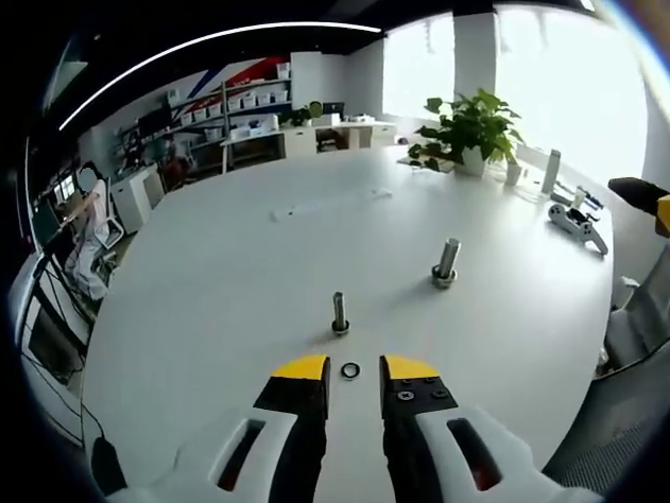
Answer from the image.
Query: From the camera, how far is the potted plant at <470, 131> (inches)? Just the number.
Result: 23.3
Query: Give me the range from the camera to the larger bolt at <446, 261>. Report lengths in inches. Just the number.
Result: 10.6
Query: How much depth separates the washer at <350, 369> from the white table at <229, 274> (inches)? Just the number.
Result: 5.1
